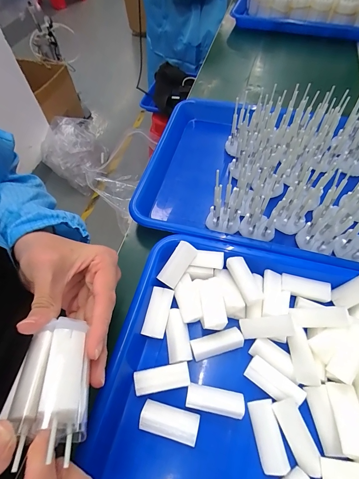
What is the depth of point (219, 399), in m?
0.205
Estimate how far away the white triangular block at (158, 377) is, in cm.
22.2
